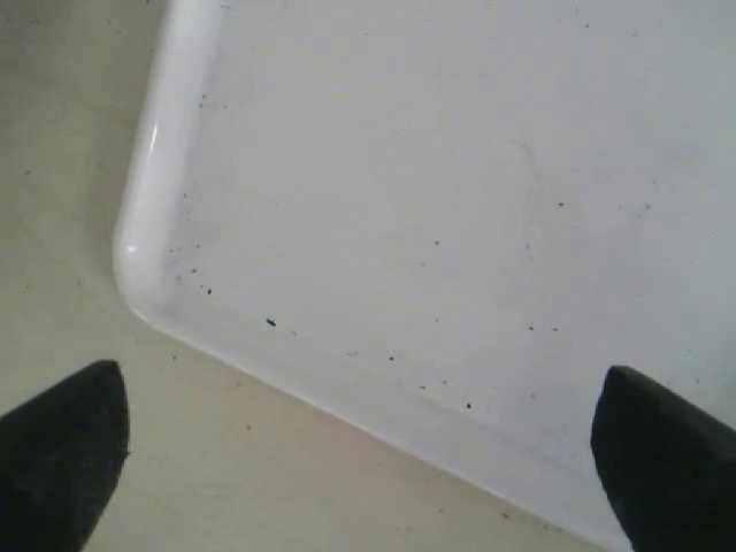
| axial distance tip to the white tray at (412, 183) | 10cm |
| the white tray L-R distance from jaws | right: 2cm |
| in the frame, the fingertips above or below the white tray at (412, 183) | below |
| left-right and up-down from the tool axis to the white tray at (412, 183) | right: 2cm, up: 2cm |
